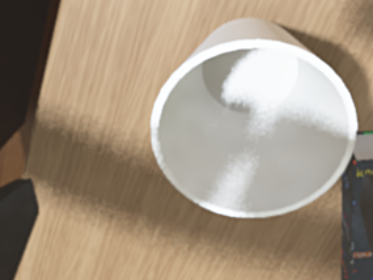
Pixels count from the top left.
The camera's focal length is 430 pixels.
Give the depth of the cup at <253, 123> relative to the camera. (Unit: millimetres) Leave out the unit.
267
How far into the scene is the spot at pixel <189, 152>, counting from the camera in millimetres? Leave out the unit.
228
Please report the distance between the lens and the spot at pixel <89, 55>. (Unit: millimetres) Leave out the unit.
271
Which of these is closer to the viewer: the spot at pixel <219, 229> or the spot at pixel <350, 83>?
spot at pixel <350, 83>
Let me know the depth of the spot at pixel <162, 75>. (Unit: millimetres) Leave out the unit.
272
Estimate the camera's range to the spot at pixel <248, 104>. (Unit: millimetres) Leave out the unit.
272
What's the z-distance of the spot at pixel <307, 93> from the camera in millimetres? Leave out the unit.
241
